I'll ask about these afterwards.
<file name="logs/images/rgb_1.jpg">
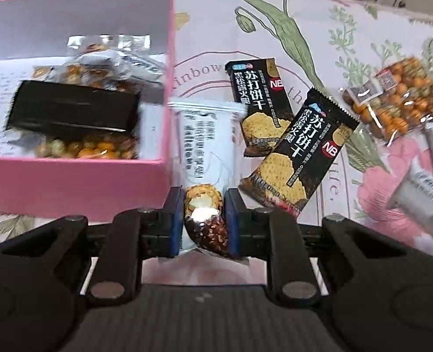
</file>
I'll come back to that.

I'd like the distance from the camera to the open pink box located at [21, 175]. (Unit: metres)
0.186
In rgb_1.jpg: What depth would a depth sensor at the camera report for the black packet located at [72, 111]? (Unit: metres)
0.262
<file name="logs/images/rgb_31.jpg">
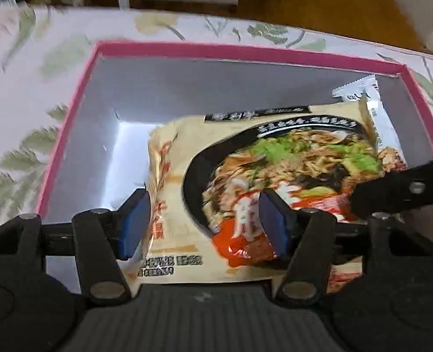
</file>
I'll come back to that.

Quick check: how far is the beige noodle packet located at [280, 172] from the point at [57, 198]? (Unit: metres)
0.139
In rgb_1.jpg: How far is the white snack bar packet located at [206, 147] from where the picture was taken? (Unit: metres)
0.165
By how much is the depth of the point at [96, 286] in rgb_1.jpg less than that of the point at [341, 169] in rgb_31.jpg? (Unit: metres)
0.111
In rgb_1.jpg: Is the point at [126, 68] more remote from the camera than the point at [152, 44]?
no
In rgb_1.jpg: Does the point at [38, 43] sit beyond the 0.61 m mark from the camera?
no
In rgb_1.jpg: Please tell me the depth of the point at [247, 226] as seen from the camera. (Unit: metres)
0.112
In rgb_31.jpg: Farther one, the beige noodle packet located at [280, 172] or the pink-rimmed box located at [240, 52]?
pink-rimmed box
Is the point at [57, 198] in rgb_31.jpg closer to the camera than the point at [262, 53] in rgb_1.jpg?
yes
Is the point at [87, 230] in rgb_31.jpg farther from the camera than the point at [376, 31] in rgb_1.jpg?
no
